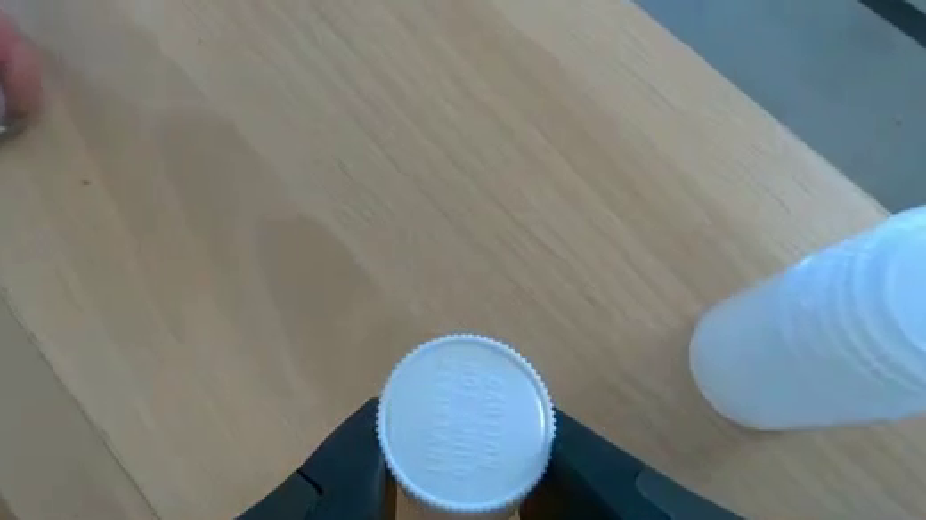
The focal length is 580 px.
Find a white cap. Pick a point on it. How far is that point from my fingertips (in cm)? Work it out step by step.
Where the fingertips would meet: pixel (458, 422), depth: about 10.9 cm
White cap: pixel (465, 417), depth: about 8.3 cm
Forward = object depth - fingertip depth = 8.3 - 10.9 = -2.6 cm
Right of the fingertips: about -0.1 cm
Down from the fingertips: about -0.5 cm
Straight-line distance = sqrt(forward^2 + right^2 + down^2) = sqrt((-2.6)^2 + (-0.1)^2 + (-0.5)^2) = 2.6 cm
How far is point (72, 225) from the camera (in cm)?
16.1
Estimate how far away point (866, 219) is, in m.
0.153
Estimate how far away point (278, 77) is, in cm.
16.8
